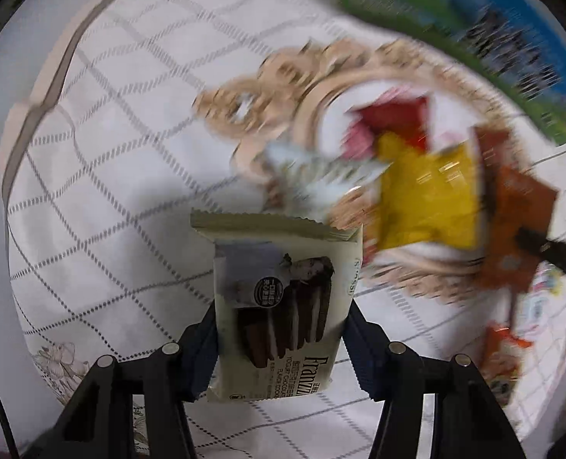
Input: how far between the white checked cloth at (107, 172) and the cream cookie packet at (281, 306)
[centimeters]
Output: Straight-line distance, the white checked cloth at (107, 172) to the cream cookie packet at (281, 306): 16.9 centimeters.
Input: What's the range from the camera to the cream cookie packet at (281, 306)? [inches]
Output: From the viewpoint of this photo, the cream cookie packet at (281, 306) is 3.4 inches away.
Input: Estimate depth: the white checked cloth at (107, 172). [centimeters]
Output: From where the picture was taken, the white checked cloth at (107, 172) is about 14.8 centimeters away.
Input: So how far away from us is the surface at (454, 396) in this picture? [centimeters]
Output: The surface at (454, 396) is at a depth of 4.3 centimeters.
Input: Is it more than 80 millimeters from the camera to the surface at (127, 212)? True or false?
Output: True.
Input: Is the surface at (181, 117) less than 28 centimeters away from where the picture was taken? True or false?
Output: True.
